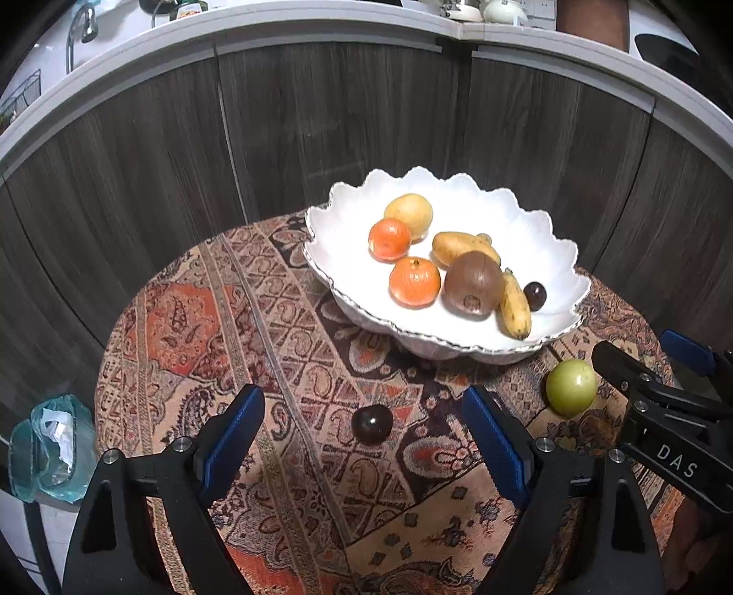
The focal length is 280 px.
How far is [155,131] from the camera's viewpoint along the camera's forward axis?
0.25 metres

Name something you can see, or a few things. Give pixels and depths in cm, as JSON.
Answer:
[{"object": "dark plum", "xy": [372, 424], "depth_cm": 17.4}, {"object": "patterned woven cloth", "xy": [193, 321], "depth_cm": 25.2}]

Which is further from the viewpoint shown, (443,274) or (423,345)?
(443,274)

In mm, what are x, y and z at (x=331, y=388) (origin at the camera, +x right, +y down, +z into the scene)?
(-24, 60, 211)

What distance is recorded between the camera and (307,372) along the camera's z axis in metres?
0.22

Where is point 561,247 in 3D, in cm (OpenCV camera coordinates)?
(21.8, -6.9, 25.0)

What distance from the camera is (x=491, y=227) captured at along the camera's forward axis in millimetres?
324

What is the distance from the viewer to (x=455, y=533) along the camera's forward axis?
0.439ft

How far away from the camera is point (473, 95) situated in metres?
0.39

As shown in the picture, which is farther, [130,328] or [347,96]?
[347,96]

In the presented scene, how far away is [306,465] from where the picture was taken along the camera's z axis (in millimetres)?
169

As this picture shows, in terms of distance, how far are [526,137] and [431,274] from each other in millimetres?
356

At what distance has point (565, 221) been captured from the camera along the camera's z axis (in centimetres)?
36.3

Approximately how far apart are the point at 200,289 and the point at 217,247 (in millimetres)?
82

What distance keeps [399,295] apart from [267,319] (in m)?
0.12

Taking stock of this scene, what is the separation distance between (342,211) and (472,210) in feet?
0.56

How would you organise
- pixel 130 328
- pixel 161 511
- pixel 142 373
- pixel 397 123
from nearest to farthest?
pixel 161 511 → pixel 142 373 → pixel 130 328 → pixel 397 123

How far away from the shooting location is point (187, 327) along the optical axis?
245 mm
